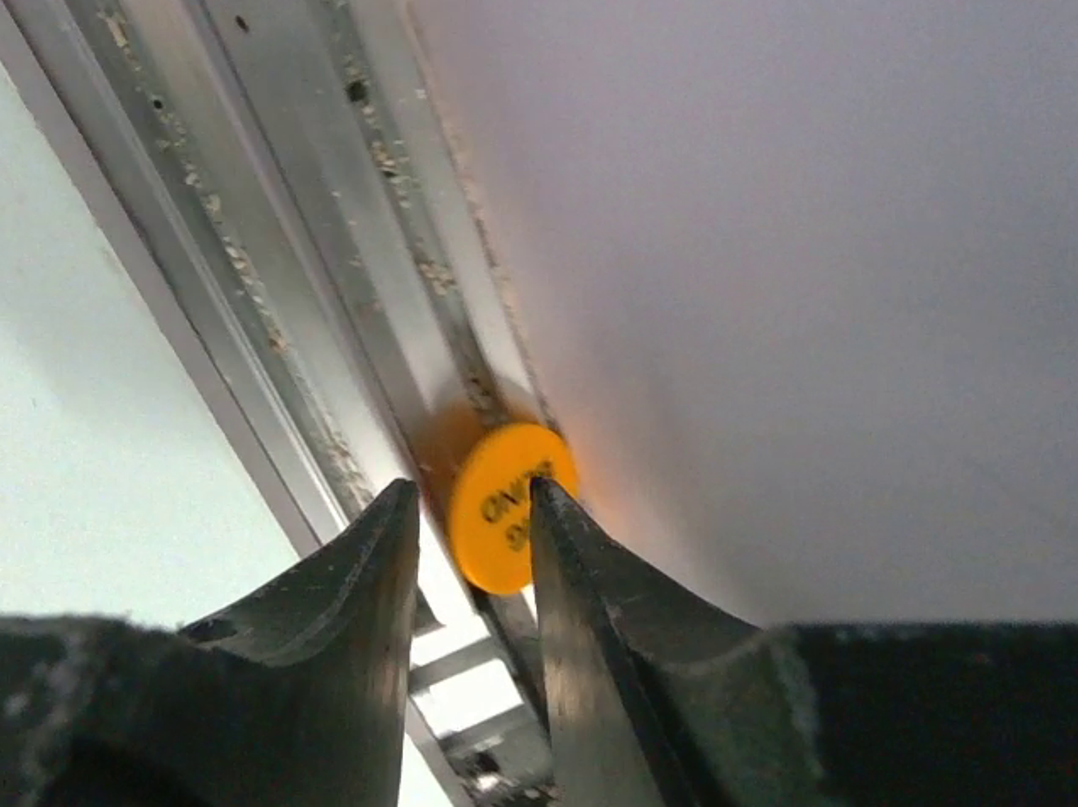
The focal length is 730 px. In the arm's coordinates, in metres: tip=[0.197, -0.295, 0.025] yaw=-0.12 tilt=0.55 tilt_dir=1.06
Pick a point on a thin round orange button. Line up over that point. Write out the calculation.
Thin round orange button: pixel (522, 454)
Where the gripper would land: (426, 389)
Error right in the image ≈ 0.024 m
Error up in the image ≈ -0.016 m
Image right, in the arm's axes = (cos(yaw), sin(yaw)) = (cos(-0.12), sin(-0.12)) = (0.993, -0.120)
Image up, in the arm's axes = (-sin(yaw), cos(yaw)) = (0.120, 0.993)
Move = error right × image right + error up × image up = 0.024 × (0.993, -0.120) + (-0.016) × (0.120, 0.993) = (0.022, -0.019) m
Target = tip + move = (0.197, -0.295) + (0.022, -0.019) = (0.219, -0.314) m
Length of the move = √(0.022² + (-0.019)²) = 0.029 m
Already lined up (within 0.02 m)? 0.029 ≥ 0.02, so no
